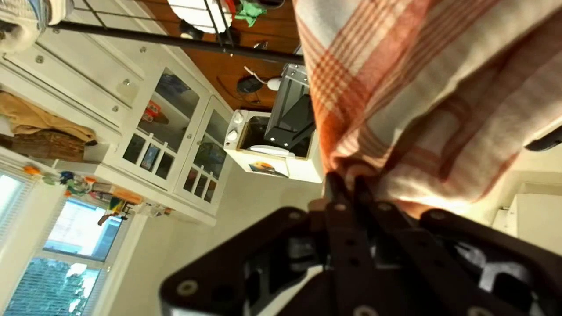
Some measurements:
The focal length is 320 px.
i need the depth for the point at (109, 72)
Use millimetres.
1909 mm
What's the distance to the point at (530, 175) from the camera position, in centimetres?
278.0 cm
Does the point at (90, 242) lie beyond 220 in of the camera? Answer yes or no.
no
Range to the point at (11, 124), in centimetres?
168.6 cm
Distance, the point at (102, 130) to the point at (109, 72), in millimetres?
345 mm
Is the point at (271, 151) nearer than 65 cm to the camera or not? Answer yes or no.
no
